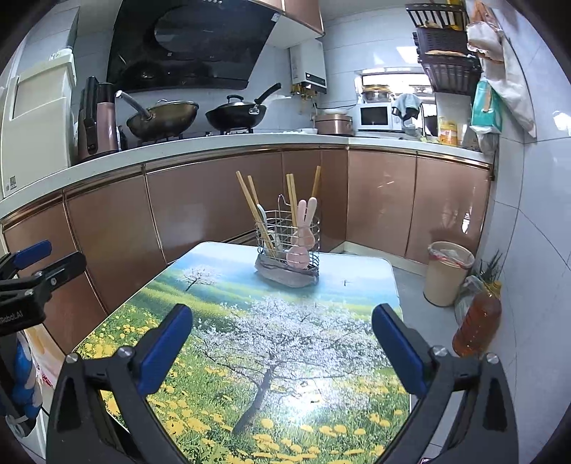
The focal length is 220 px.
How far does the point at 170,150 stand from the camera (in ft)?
1.808

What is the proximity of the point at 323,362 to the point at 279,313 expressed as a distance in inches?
5.42

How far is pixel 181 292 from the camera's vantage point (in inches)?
18.25

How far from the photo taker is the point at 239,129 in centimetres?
101.6

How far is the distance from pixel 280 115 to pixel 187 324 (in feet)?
5.767

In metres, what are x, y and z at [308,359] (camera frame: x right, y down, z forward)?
(0.039, 0.183, 0.299)

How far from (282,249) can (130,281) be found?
1.635ft

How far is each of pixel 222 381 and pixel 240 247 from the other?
453 millimetres

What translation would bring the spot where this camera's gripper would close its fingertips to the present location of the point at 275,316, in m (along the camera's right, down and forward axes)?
(-0.014, 0.106, 0.265)

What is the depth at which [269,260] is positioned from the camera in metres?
0.486

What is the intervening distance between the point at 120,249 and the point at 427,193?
1.417m

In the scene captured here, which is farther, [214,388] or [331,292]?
[331,292]

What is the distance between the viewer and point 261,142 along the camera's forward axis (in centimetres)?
78.4

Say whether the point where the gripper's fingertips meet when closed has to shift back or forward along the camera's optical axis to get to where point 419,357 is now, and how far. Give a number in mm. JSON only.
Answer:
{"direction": "back", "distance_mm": 68}

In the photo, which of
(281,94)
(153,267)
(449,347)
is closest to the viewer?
(153,267)

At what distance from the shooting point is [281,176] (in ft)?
3.039

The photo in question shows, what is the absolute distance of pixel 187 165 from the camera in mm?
616

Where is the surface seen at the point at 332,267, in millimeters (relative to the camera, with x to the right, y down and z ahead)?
(125, 69, 544)

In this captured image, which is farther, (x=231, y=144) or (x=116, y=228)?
(x=231, y=144)

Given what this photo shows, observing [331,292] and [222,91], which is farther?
[222,91]

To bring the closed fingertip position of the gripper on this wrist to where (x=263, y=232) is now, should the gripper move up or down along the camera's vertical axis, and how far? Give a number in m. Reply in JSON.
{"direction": "up", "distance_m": 0.055}

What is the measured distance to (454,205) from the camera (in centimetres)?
91.8

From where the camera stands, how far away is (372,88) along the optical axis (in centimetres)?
140.6

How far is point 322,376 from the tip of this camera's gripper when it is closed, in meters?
0.219

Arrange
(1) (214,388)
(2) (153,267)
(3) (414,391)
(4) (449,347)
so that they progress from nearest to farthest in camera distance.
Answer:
(3) (414,391)
(1) (214,388)
(2) (153,267)
(4) (449,347)

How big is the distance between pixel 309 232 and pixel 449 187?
1003mm

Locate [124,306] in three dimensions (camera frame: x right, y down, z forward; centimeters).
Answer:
(-37.5, 15.7, 40.4)
